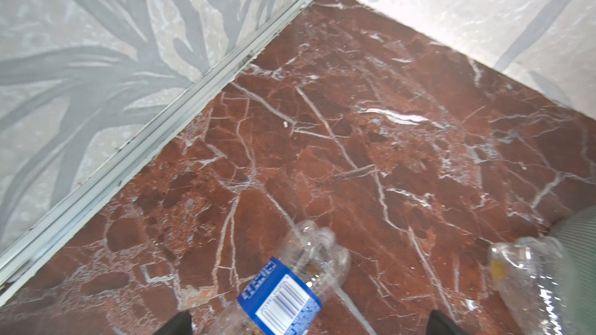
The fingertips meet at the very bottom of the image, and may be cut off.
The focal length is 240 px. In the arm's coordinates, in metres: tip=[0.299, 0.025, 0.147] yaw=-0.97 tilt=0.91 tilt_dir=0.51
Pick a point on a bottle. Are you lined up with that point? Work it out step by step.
Bottle: at (279, 307)
Spot straight below the gripper: (293, 320)
Error right in the picture ≈ -0.011 m
Error up in the picture ≈ 0.009 m
Picture right, in the arm's axes = (cos(yaw), sin(yaw)) = (cos(-0.97), sin(-0.97)) = (0.565, -0.825)
Picture up, in the arm's axes = (-sin(yaw), cos(yaw)) = (0.825, 0.565)
Move = error right × picture right + error up × picture up = -0.011 × (0.565, -0.825) + 0.009 × (0.825, 0.565) = (0.001, 0.014) m
Goal = tip + move = (0.299, 0.025) + (0.001, 0.014) = (0.300, 0.039) m
Length of the move = √(0.001² + 0.014²) = 0.014 m
Lined up (within 0.02 m)? 0.014 < 0.02, so yes
